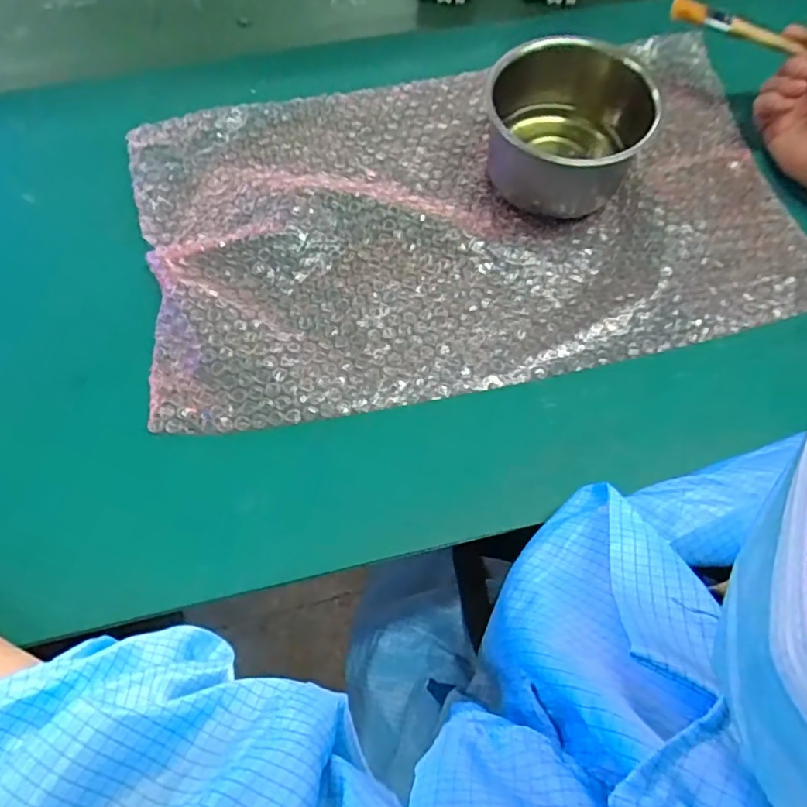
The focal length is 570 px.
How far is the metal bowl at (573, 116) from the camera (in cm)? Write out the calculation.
Opposite edges: (573, 36), (573, 218)
Physical size ~ 13.9 cm
Size in pixels = 218 - 36 = 182 px
Distance from the camera = focal length * physical size / size in pixels = 570 * 13.9 / 182 = 43.5 cm
